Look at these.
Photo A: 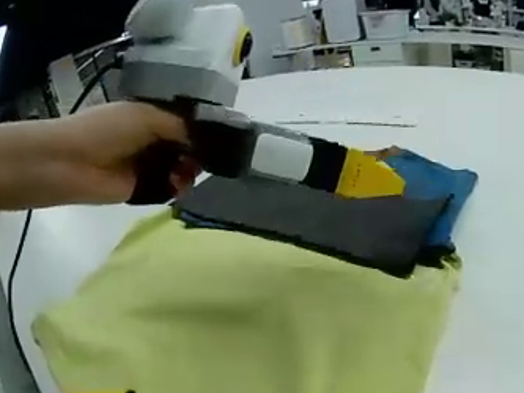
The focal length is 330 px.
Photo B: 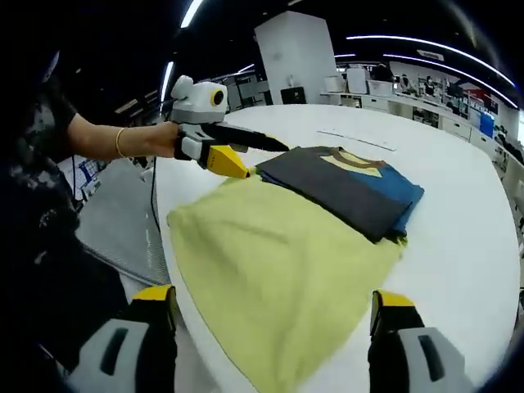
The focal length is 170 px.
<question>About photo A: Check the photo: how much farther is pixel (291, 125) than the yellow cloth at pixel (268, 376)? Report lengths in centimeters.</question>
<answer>About 44.8 cm further away.</answer>
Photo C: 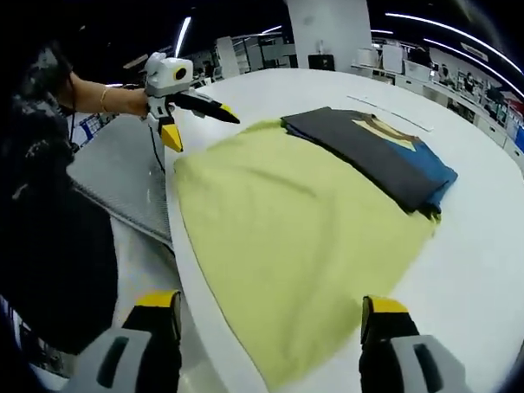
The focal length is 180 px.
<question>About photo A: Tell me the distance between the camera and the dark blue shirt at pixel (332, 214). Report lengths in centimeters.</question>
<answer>Estimated at 31.0 cm.</answer>
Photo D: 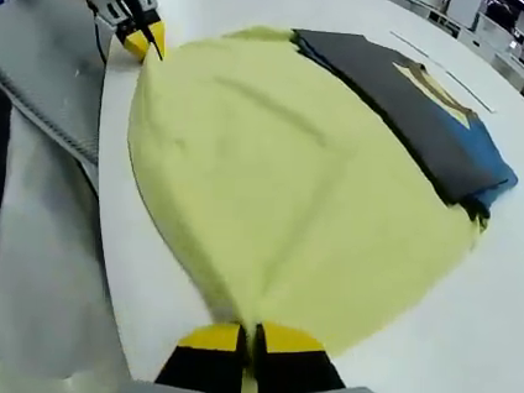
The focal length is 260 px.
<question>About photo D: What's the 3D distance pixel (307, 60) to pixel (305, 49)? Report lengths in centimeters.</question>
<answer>Close to 2.7 cm.</answer>
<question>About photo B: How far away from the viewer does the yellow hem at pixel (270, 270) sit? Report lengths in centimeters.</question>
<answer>Looks like 19.8 cm.</answer>
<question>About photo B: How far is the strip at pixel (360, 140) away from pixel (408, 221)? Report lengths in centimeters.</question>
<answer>My estimate is 34.5 cm.</answer>
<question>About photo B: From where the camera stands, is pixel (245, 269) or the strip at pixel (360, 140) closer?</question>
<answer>Looks like pixel (245, 269).</answer>
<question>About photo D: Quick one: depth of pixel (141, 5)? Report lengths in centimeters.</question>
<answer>Pixel (141, 5) sits about 22.7 cm away.</answer>
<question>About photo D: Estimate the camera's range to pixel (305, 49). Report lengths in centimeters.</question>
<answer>29.6 cm, roughly.</answer>
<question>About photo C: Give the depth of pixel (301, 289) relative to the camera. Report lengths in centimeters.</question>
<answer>It's roughly 13.3 cm from the lens.</answer>
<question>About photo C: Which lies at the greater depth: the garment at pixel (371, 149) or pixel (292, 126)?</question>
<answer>Pixel (292, 126) is more distant.</answer>
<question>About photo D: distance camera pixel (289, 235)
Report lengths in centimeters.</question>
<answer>It's 14.1 cm away.</answer>
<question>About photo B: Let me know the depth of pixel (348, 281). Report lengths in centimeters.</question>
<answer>Somewhere near 16.4 cm.</answer>
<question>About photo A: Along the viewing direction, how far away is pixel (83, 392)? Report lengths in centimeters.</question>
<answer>It's roughly 20.5 cm from the lens.</answer>
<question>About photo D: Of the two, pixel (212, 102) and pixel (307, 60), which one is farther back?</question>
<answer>Pixel (307, 60) is the more distant one.</answer>
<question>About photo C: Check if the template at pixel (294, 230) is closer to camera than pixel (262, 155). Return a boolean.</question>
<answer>True</answer>
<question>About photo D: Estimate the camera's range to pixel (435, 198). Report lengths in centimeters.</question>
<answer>It's about 17.7 cm away.</answer>
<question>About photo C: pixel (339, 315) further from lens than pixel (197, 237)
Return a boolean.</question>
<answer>False</answer>
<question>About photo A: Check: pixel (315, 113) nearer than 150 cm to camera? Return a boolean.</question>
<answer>True</answer>
